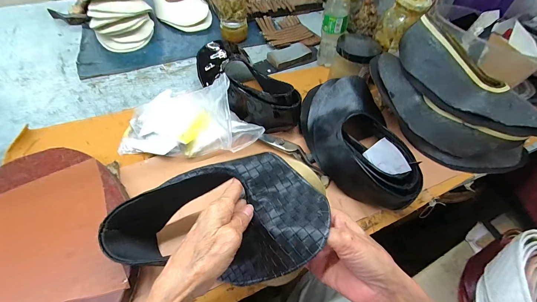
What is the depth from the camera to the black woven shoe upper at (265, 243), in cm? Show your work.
Opposite edges: (104, 254), (326, 198)
Physical span parallel to the image plane ~ 26.8 cm
Span in the image = sqrt((326 - 104)**2 + (254 - 198)**2) = 229 px
Focal length ~ 260 px
Distance = focal length * physical span / span in the image = 260 * 26.8 / 229 = 30.4 cm
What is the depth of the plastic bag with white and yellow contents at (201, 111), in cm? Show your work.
Opposite edges: (117, 152), (239, 118)
Physical span parallel to the image plane ~ 21.9 cm
Span in the image = sqrt((239 - 117)**2 + (152 - 118)**2) = 127 px
Distance = focal length * physical span / span in the image = 260 * 21.9 / 127 = 44.8 cm
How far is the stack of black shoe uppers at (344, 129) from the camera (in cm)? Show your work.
Opposite edges: (317, 85), (399, 209)
Physical span parallel to the image plane ~ 24.5 cm
Span in the image = sqrt((399 - 317)**2 + (209 - 85)**2) = 149 px
Distance = focal length * physical span / span in the image = 260 * 24.5 / 149 = 42.8 cm
